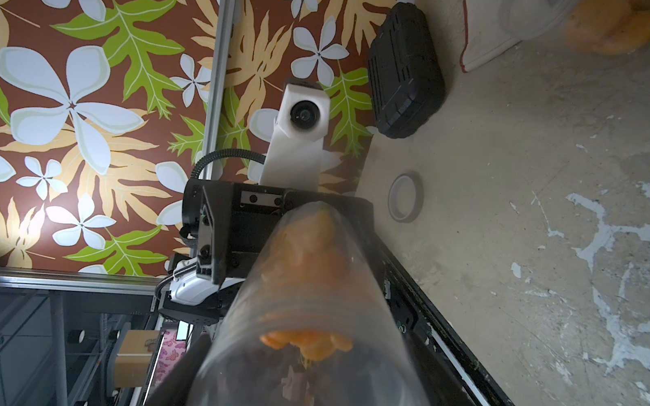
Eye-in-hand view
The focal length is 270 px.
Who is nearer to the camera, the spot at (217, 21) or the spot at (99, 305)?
the spot at (217, 21)
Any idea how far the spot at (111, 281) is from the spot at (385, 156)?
777 mm
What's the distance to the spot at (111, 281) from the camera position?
695 mm
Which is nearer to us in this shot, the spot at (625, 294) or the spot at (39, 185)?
the spot at (625, 294)
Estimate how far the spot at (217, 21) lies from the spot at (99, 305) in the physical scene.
812 mm
